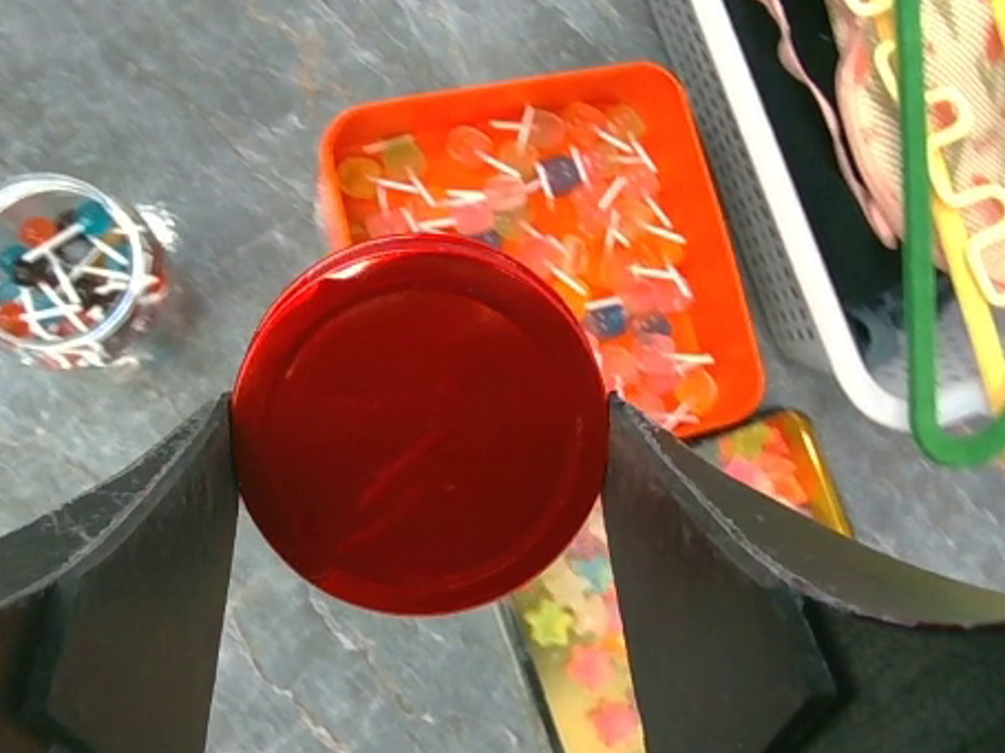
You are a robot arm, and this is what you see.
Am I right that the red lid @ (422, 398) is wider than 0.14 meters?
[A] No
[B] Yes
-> [A]
